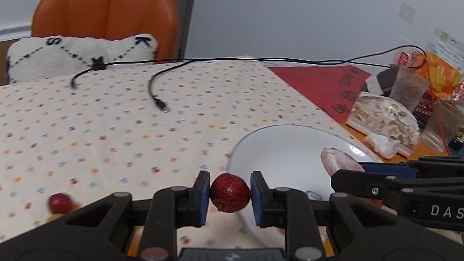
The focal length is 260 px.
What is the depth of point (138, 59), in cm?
69.3
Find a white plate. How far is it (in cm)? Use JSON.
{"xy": [280, 141], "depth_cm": 31.0}
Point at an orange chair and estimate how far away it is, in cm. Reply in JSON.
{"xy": [107, 10], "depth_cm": 73.1}
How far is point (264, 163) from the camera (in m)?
0.29
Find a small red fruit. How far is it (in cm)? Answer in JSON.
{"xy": [230, 193], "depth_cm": 13.4}
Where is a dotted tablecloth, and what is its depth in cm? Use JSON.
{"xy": [93, 126], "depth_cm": 29.5}
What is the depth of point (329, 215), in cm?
9.4
